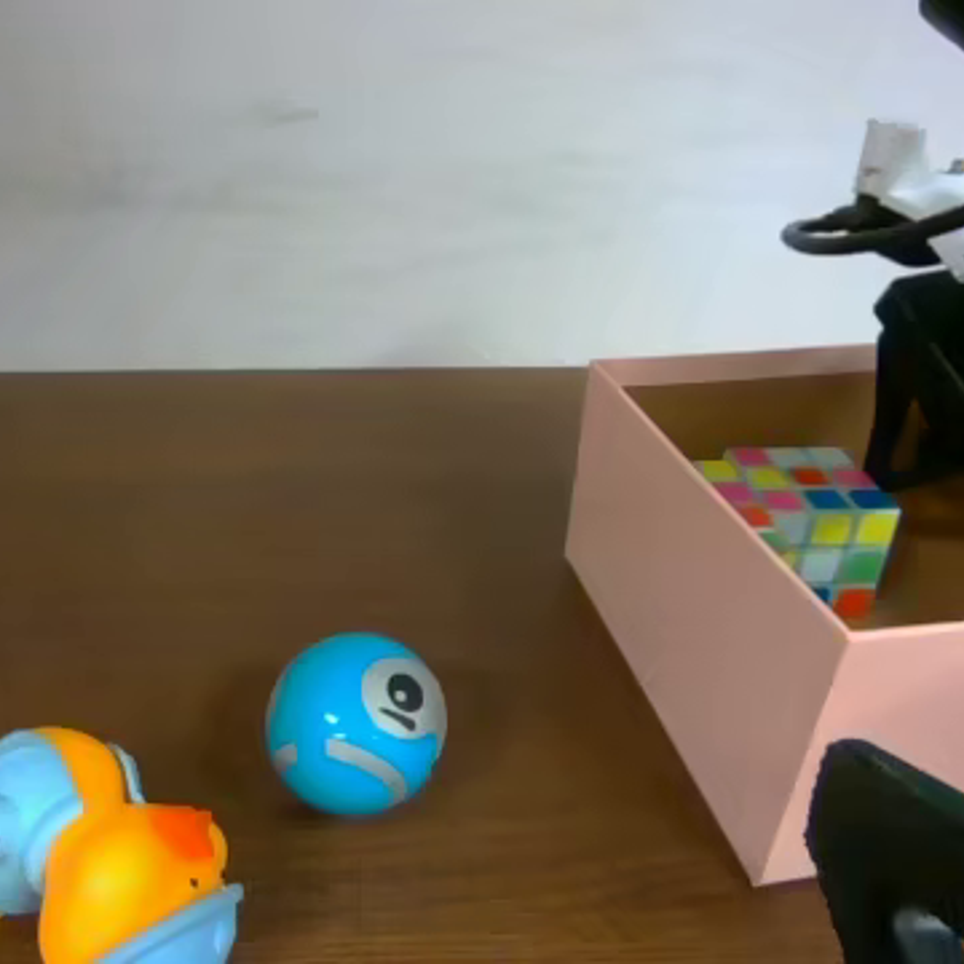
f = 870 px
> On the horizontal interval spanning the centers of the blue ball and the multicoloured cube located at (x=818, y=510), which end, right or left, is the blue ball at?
left
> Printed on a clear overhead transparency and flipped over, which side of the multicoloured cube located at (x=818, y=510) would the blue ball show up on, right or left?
right
